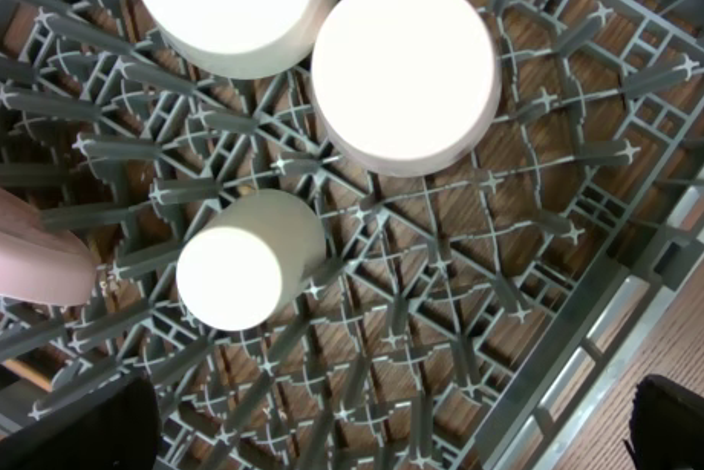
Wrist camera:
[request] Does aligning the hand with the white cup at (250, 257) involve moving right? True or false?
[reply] false
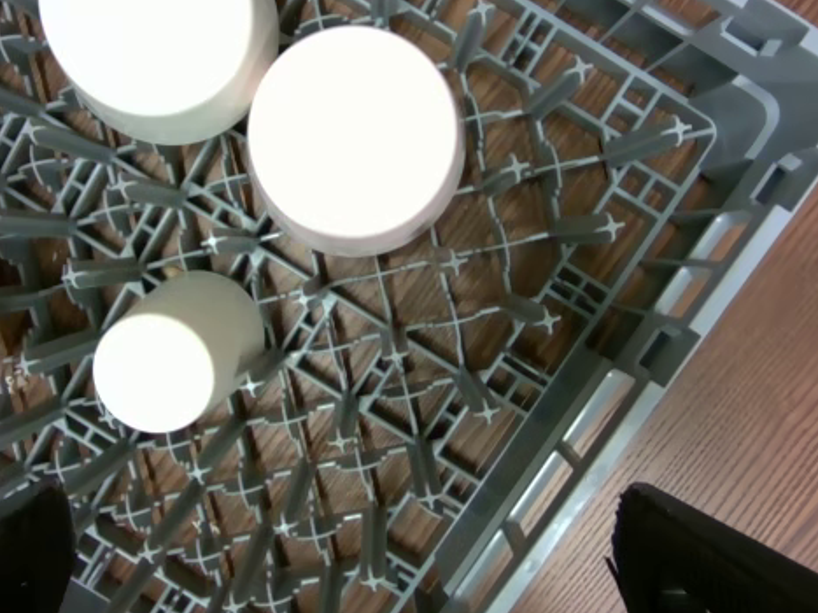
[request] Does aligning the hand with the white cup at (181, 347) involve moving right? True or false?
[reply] false
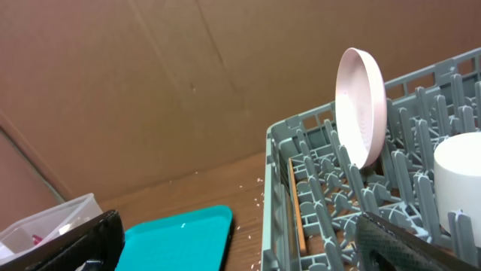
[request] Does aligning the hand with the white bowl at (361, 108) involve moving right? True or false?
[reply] true
